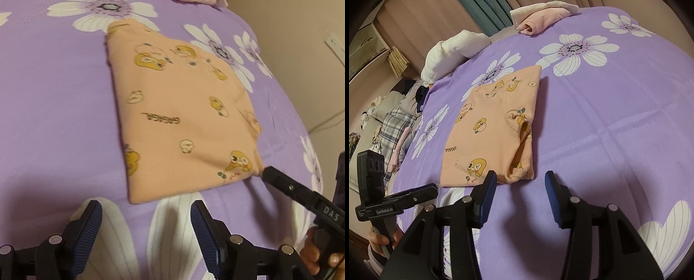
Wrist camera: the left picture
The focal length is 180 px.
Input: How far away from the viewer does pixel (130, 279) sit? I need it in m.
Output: About 0.097 m from the camera.
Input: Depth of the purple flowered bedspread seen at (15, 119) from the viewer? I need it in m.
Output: 0.109 m.
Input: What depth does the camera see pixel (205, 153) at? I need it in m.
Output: Its depth is about 0.171 m.
